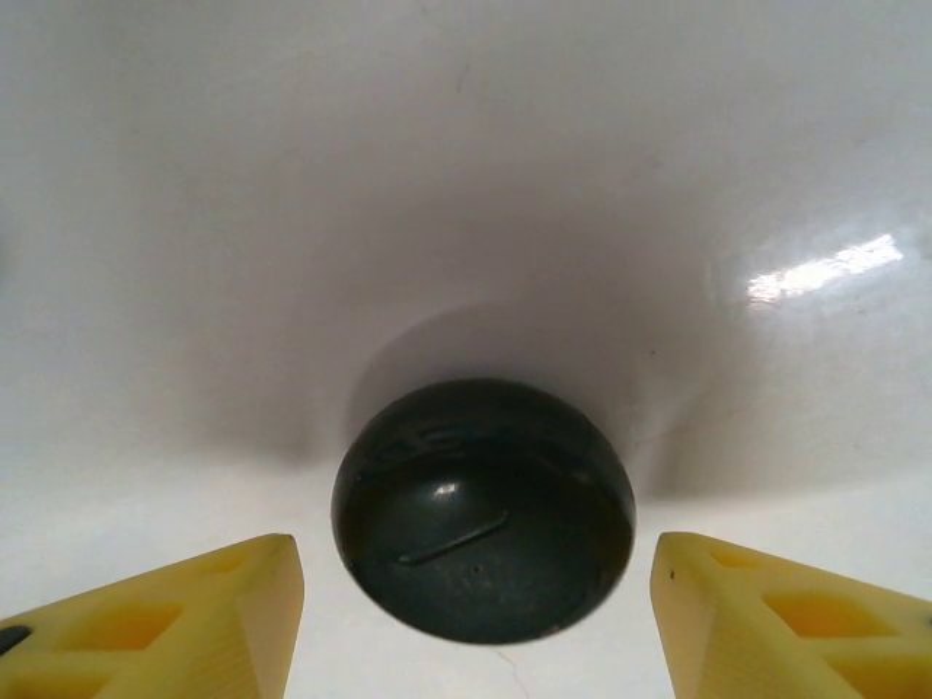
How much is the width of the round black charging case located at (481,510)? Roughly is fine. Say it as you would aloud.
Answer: five centimetres
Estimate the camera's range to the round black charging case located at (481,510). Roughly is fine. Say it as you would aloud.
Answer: eight centimetres
